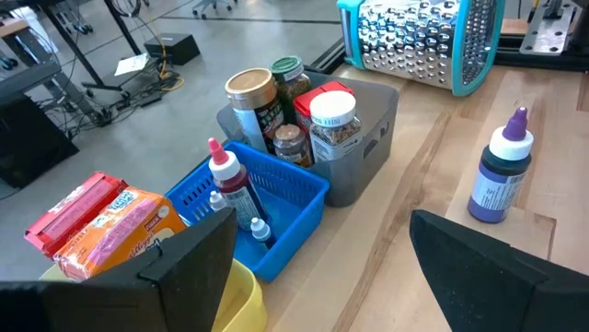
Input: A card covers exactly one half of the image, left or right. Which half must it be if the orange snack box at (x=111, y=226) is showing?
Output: right
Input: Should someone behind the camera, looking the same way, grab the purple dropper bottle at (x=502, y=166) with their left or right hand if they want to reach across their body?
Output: left
